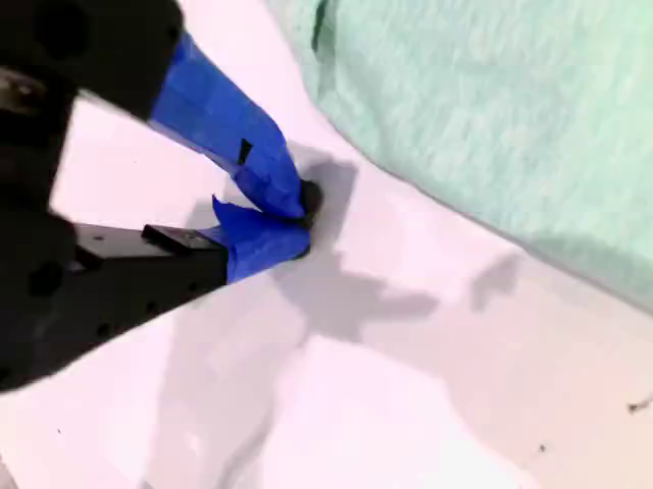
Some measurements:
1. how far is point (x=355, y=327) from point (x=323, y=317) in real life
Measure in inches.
0.4
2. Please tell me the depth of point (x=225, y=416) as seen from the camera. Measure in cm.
13.0
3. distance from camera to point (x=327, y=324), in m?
0.105
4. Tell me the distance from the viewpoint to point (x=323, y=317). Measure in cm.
10.5
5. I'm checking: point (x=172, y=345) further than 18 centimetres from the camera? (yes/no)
No.
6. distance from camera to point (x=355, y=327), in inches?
3.9
